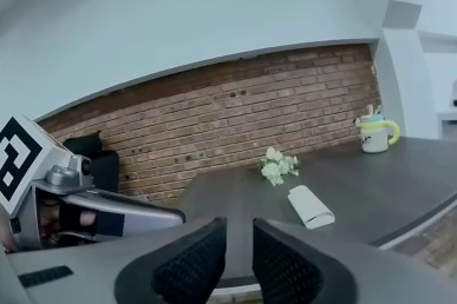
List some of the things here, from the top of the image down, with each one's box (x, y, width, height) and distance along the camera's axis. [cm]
1. yellow and white mug: [359, 115, 41, 38]; 65.7 cm
2. black office chair: [64, 132, 56, 61]; 103.7 cm
3. white flower bunch: [260, 147, 39, 39]; 70.6 cm

